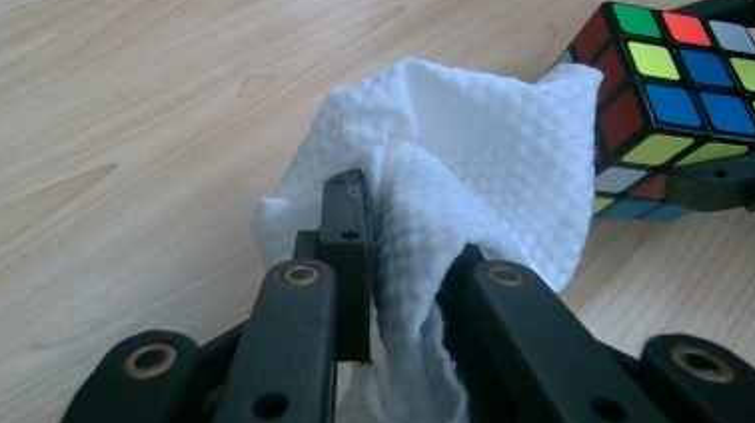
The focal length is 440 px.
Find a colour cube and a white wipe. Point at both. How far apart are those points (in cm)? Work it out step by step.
Colour cube: pixel (678, 60), depth: about 13.8 cm
White wipe: pixel (468, 142), depth: about 10.1 cm
Difference in the image plane: about 8.4 cm
Depth difference = 13.8 - 10.1 = 3.7 cm
Straight-line distance = sqrt(difference in the image plane^2 + depth difference^2) = sqrt(8.4^2 + 3.7^2) = 9.2 cm
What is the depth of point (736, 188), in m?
0.133
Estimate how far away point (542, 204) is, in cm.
9.7
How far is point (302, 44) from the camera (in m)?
0.228
